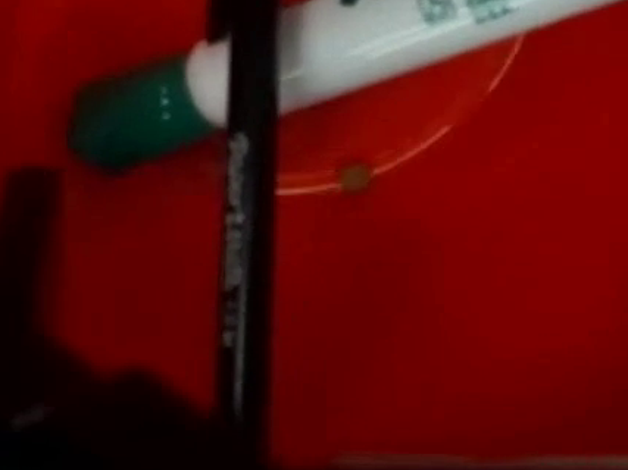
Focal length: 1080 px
Please check if the green-capped marker near column 138, row 121's width goes beyond 3.2 cm.
[A] Yes
[B] No
B
